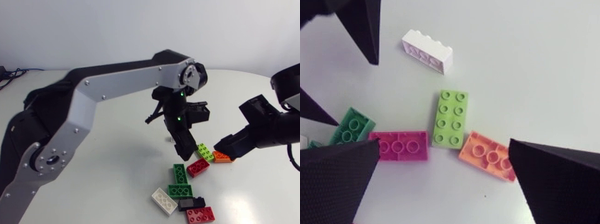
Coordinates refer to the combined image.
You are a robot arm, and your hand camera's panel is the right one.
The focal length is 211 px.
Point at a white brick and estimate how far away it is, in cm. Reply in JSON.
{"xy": [427, 52], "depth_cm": 23.9}
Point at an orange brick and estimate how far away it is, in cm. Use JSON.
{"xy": [485, 155], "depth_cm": 20.4}
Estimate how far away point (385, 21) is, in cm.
30.1
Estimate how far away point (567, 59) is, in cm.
26.3
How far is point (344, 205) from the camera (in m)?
0.07
